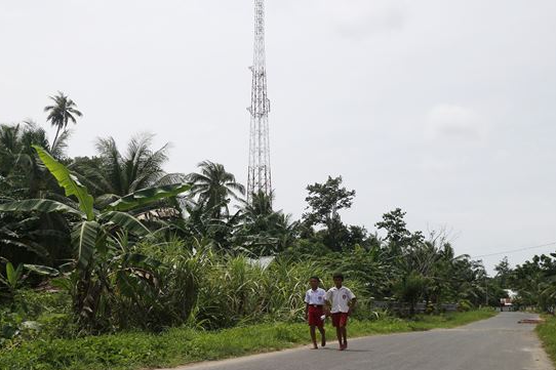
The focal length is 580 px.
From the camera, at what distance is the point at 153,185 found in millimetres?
31307

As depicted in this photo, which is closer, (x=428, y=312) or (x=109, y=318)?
(x=109, y=318)

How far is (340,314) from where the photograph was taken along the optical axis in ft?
40.3

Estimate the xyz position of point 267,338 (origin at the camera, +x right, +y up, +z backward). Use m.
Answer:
(-0.24, -3.49, -13.21)

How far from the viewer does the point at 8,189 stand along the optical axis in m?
27.2

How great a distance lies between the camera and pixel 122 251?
13734mm

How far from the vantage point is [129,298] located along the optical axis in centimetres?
1381

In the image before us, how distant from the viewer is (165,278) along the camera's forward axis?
586 inches

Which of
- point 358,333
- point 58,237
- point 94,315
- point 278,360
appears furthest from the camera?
point 58,237

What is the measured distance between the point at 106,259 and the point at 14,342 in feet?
10.7

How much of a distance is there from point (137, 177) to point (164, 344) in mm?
21429

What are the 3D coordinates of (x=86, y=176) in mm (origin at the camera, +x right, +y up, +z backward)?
(-9931, 424, -30213)

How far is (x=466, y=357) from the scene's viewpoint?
453 inches

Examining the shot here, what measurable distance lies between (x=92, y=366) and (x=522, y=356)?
8857 mm

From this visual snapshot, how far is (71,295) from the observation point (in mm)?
12610

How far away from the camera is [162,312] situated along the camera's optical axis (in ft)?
47.7

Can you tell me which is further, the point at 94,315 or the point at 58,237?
the point at 58,237

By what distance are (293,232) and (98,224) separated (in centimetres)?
3110

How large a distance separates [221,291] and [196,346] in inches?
221

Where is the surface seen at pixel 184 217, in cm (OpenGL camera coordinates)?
(-493, -172, -3058)

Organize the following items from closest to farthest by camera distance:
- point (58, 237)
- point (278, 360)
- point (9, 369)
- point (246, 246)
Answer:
point (9, 369)
point (278, 360)
point (58, 237)
point (246, 246)

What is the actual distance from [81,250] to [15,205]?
7.88 ft

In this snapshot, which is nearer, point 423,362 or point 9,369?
point 9,369
